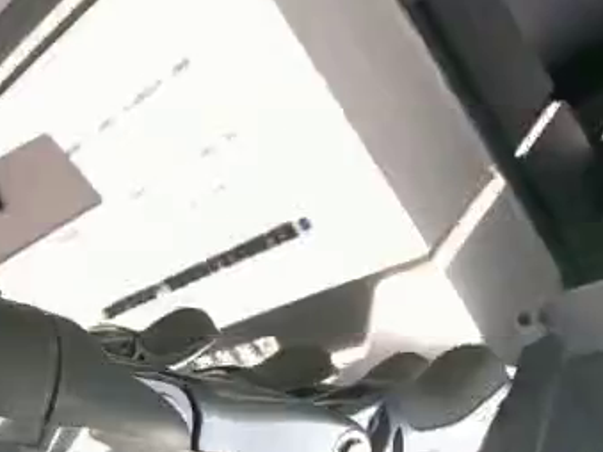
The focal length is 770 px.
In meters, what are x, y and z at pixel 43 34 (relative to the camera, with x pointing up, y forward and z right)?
(0.892, 3.522, -1.200)

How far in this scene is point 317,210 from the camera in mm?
3329

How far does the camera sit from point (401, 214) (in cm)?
314.9

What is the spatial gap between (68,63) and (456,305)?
81.94 inches

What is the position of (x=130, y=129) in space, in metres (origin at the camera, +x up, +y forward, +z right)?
(0.457, 3.580, -0.798)

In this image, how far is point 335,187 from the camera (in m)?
3.238

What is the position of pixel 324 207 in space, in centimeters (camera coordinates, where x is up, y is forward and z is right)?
(8.4, 330.5, 9.9)

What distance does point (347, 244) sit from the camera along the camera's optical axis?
3.339 meters

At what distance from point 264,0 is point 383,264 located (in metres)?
1.205

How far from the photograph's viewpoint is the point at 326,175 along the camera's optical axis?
3231 millimetres

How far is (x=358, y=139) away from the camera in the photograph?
10.122ft

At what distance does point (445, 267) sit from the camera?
10.534 ft

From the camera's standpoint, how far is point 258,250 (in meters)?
3.565

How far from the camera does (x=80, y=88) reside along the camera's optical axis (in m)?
3.608
